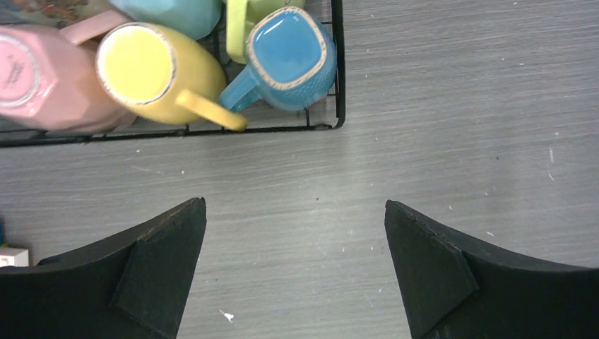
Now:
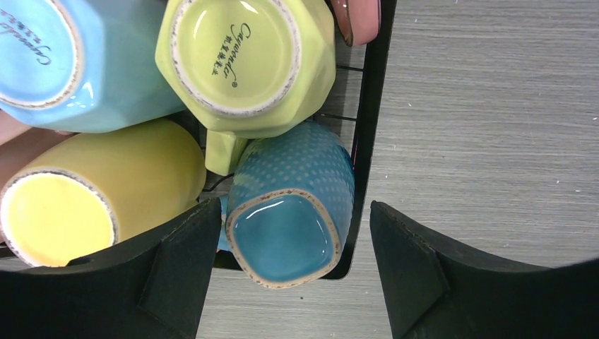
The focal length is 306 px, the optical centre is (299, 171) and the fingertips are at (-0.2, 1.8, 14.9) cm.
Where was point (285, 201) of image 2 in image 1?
[286, 19]
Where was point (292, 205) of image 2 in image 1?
[291, 22]
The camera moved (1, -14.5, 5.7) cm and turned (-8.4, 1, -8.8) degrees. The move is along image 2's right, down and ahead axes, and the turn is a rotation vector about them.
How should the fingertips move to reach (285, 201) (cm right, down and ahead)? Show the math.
Match in image 1: (286, 19)
Lens distortion: small
Corrected for the turn = (286, 19) rotated by (8.4, -1, 8.8) degrees = (308, -42)
Shift in y = -42 − 201 = -243 px
Pixels from centre = -42 − 171 = -213 px
Depth = (focal length × move down − pixels from centre × move ahead) ÷ shift = (306 × (-14.5) − (-213) × 5.7) ÷ (-243) = (-4437 − (-1214.1)) ÷ (-243) = -3222.9 ÷ (-243) = 13.3 cm
Right of the camera = (x − centre x) × depth ÷ focal length = (285 − 299) × 13.3 ÷ 306 = -0.6 cm
Down from the camera = (y − centre y) × depth ÷ focal length = (201 − 171) × 13.3 ÷ 306 = 1.3 cm
Offset = (right, down, depth) − fingertips = (-0.6, 1.3, 13.3) − (-0.2, 1.8, 14.9) = (-0.4, -0.5, -1.6) cm
Between the fingers? maybe
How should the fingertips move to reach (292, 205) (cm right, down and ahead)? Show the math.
Match in image 1: (291, 22)
Lens distortion: small
Corrected for the turn = (291, 22) rotated by (8.4, -1, 8.8) degrees = (313, -38)
Shift in y = -38 − 205 = -243 px
Pixels from centre = -38 − 171 = -209 px
Depth = (focal length × move down − pixels from centre × move ahead) ÷ shift = (306 × (-14.5) − (-209) × 5.7) ÷ (-243) = (-4437 − (-1191.3)) ÷ (-243) = -3245.7 ÷ (-243) = 13.4 cm
Right of the camera = (x − centre x) × depth ÷ focal length = (292 − 299) × 13.4 ÷ 306 = -0.3 cm
Down from the camera = (y − centre y) × depth ÷ focal length = (205 − 171) × 13.4 ÷ 306 = 1.5 cm
Offset = (right, down, depth) − fingertips = (-0.3, 1.5, 13.4) − (-0.2, 1.8, 14.9) = (-0.1, -0.3, -1.5) cm
Between the fingers? maybe
